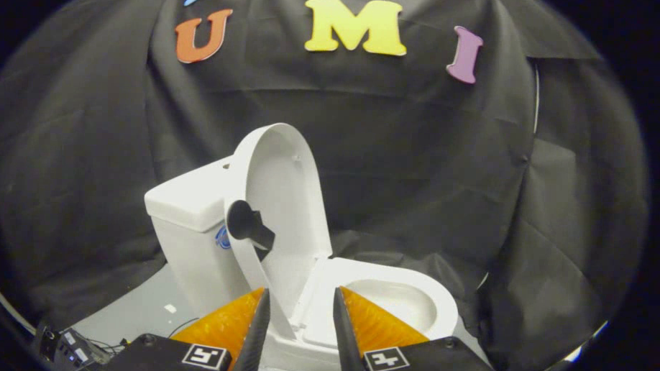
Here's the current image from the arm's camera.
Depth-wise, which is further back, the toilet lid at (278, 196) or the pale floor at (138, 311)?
the pale floor

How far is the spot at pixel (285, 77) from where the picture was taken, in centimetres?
about 91.3 cm

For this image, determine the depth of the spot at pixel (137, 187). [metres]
about 0.929 m

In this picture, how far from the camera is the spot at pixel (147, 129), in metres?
about 0.956 m

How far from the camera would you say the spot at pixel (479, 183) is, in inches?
about 36.4 in

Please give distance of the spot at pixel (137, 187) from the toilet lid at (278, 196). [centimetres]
about 104.5 cm

